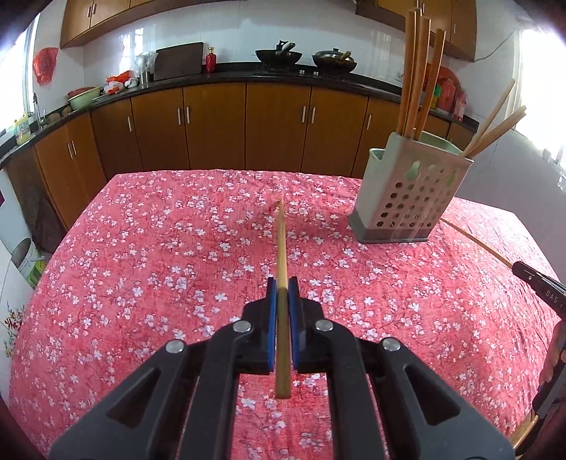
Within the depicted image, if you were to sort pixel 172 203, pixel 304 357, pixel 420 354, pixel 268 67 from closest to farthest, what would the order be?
pixel 304 357 < pixel 420 354 < pixel 172 203 < pixel 268 67

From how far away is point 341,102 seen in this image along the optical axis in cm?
110.8

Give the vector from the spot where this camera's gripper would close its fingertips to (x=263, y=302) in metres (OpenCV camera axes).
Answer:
(-0.009, -0.003, -0.035)

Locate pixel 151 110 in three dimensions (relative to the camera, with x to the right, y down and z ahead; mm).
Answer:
(-797, -731, 997)

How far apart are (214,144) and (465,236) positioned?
51.96 inches

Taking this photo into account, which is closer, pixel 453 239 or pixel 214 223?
pixel 214 223

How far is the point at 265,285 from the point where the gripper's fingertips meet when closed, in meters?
0.08

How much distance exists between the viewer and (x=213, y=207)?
28.2 centimetres

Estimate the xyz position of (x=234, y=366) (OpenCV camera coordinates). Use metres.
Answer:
(-0.016, 0.044, 0.059)

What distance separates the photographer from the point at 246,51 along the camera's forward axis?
4.007 ft

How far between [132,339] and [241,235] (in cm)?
16.5

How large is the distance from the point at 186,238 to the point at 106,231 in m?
0.13

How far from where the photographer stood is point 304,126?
120.9cm

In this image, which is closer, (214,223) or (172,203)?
(214,223)

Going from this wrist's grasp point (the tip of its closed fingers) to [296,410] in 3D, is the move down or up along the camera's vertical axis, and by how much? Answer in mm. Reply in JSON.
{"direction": "down", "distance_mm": 97}

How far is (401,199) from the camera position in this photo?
0.708 ft

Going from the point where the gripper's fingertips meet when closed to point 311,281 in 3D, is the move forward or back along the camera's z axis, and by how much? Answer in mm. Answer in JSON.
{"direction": "forward", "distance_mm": 80}

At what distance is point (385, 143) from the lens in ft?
4.26

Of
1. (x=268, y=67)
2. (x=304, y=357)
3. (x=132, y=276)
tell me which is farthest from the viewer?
(x=268, y=67)

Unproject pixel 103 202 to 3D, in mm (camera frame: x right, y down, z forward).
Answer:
(-302, -48, 272)

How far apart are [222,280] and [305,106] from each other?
121.7 centimetres

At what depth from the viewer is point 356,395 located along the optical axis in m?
0.04

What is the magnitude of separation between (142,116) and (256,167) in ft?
2.77

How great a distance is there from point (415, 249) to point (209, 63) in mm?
1743

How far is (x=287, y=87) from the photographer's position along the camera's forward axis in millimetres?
1034

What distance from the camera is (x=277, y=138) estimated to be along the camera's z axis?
49.14 inches
